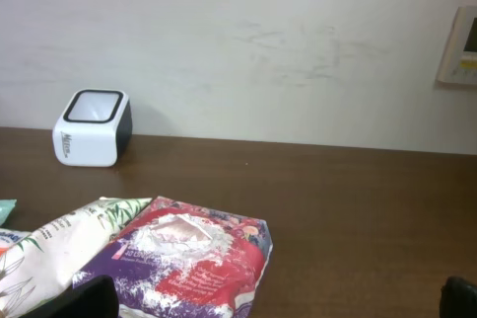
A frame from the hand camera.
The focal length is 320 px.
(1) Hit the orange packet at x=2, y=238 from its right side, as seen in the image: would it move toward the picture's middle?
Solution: no
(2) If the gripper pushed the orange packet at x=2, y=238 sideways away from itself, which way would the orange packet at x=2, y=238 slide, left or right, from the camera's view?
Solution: left
